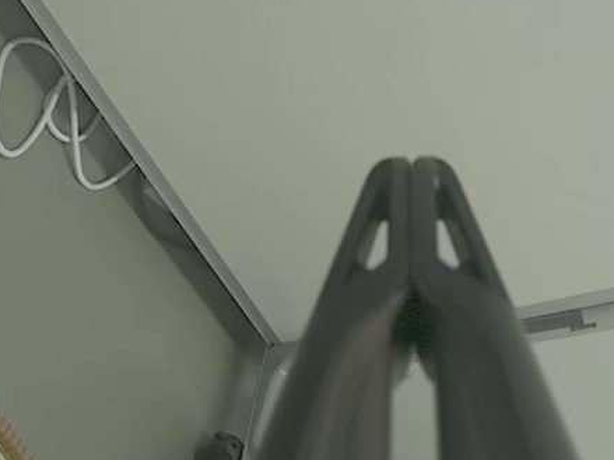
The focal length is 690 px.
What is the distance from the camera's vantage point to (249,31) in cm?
70.0

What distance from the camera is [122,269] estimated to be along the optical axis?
2.909 ft

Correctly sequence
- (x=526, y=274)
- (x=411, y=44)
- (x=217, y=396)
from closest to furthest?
(x=411, y=44) → (x=526, y=274) → (x=217, y=396)

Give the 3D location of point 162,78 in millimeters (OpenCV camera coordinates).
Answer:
(-154, -165, 761)

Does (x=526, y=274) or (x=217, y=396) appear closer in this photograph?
(x=526, y=274)

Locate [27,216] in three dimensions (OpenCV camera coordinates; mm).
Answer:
(-286, -18, 771)

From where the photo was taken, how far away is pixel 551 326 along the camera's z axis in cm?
92.5

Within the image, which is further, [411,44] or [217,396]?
[217,396]

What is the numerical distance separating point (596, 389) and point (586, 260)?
26.3 cm

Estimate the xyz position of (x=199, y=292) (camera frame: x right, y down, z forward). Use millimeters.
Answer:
(-146, 84, 1020)

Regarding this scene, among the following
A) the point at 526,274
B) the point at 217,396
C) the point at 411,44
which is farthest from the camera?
the point at 217,396

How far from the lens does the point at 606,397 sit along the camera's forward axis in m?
1.00

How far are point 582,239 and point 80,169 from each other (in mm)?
606

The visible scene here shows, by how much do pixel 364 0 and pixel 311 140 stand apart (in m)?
0.18

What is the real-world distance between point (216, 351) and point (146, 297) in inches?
6.18

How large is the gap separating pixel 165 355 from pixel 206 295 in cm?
12.5

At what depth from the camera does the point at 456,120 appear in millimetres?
726

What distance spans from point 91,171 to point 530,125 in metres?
0.52

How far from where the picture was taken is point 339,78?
71.9cm

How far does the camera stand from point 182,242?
3.303 feet

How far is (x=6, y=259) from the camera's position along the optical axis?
2.415 feet

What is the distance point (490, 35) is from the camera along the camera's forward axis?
652mm
